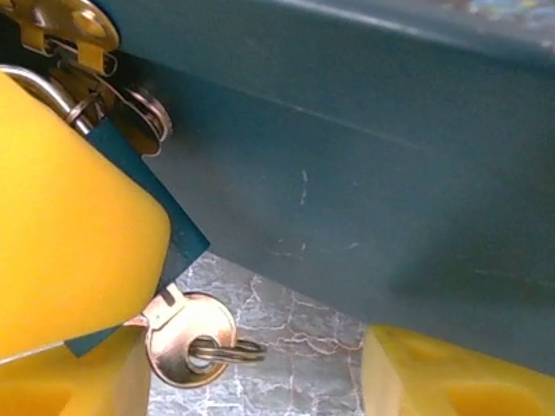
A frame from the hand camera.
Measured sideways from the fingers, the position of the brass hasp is 0.029 meters left.
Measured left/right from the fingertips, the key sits 0.012 meters left.
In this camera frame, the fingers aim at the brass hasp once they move up.
